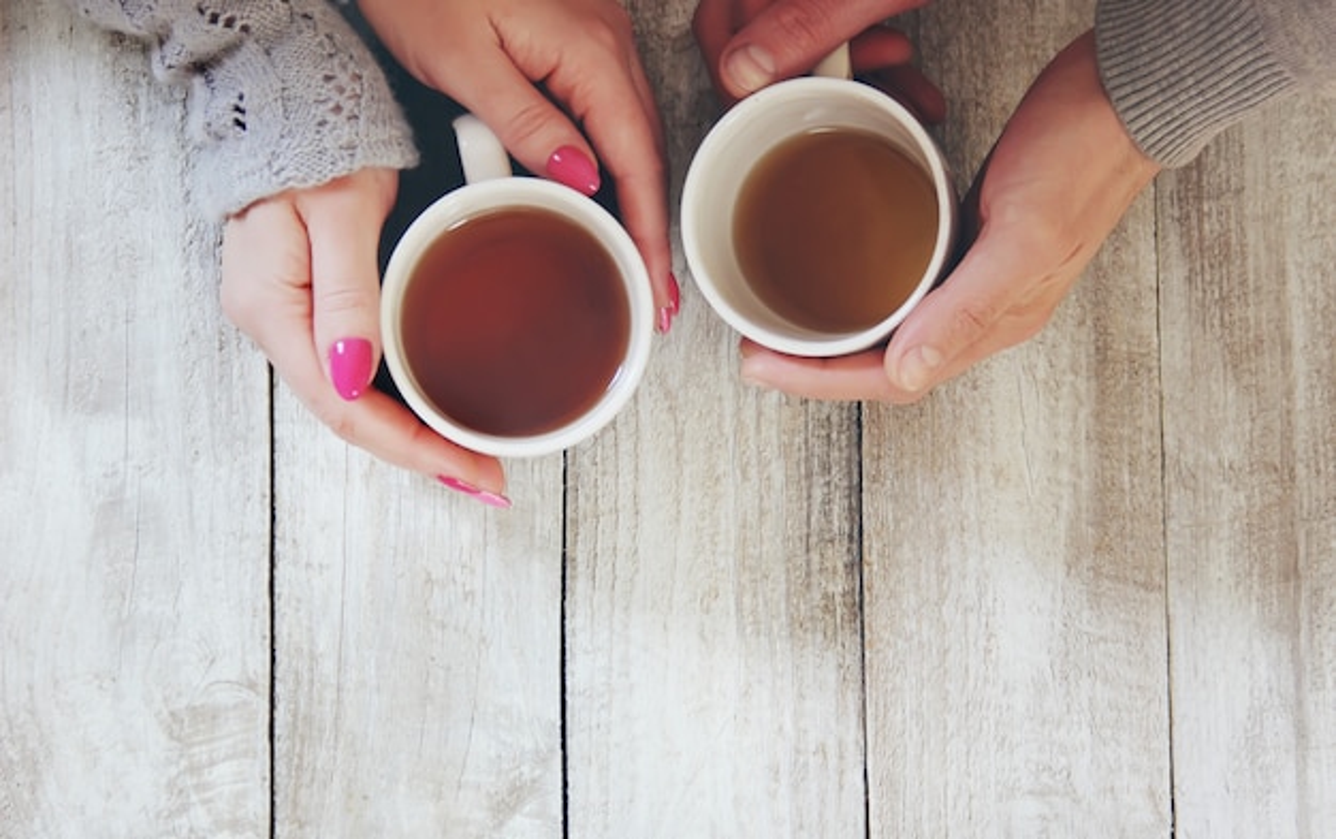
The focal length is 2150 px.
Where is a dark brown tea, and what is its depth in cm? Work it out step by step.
Pixel: (515, 321)
Opposite edges: (425, 393), (605, 250)
Apparent span = √((605 − 425)² + (393 − 250)²) = 230 px
Actual span ≈ 7.3 cm
Depth = focal length × actual span ÷ apparent span = 2150 × 7.3 ÷ 230 = 68.2 cm
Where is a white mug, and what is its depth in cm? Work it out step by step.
Pixel: (487, 201)
Opposite edges: (466, 116), (555, 449)
Apparent span = √((555 − 466)² + (449 − 116)²) = 345 px
Actual span ≈ 10.8 cm
Depth = focal length × actual span ÷ apparent span = 2150 × 10.8 ÷ 345 = 67.3 cm
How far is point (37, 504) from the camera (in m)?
0.746
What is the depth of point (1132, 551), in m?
0.747
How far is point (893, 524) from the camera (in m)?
0.748
